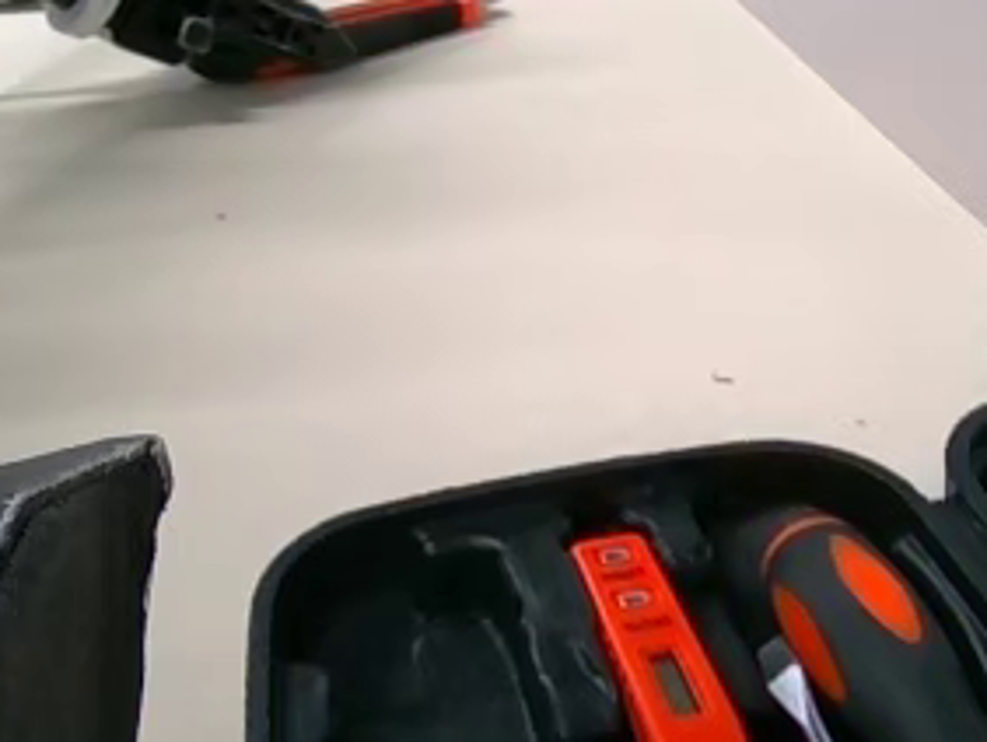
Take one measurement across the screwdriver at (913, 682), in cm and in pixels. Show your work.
Actual span ≈ 2.5 cm
Opposite edges: (848, 730), (956, 652)
Span in pixels = √((956 - 848)² + (730 - 652)²) = 133 px
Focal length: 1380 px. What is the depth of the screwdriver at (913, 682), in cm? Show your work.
Distance = focal length × actual span / span in pixels = 1380 × 2.5 / 133 = 25.9 cm
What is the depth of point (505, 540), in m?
0.290
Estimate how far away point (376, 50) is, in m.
0.616
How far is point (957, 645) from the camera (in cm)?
26.2
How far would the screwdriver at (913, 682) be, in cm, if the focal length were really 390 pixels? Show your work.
Distance = focal length × actual span / span in pixels = 390 × 2.5 / 133 = 7.3 cm
